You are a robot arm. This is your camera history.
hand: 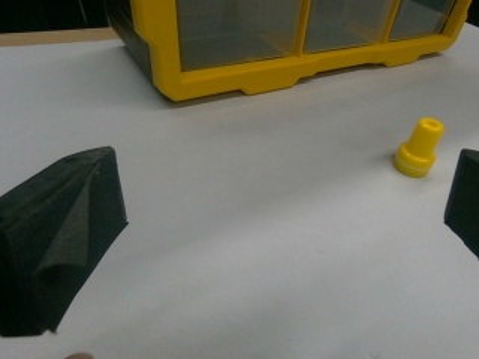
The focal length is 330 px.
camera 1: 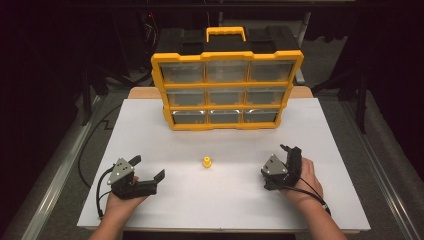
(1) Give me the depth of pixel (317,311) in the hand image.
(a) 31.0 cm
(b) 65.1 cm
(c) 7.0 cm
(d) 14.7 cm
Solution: (d)
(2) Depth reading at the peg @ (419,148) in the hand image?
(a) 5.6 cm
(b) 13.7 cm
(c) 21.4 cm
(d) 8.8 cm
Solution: (c)
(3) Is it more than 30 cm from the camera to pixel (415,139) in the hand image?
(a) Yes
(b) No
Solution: (b)
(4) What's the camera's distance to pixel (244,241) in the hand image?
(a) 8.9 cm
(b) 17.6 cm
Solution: (b)
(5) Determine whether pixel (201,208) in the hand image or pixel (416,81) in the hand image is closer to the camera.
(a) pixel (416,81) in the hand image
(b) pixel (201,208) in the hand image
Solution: (b)
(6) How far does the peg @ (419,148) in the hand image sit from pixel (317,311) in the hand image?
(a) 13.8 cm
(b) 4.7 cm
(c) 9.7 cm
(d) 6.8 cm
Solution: (a)
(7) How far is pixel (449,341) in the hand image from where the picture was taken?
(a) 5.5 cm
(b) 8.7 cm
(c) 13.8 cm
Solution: (c)
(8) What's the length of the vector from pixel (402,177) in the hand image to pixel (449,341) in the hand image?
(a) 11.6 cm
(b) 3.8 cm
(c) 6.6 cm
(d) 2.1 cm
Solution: (a)
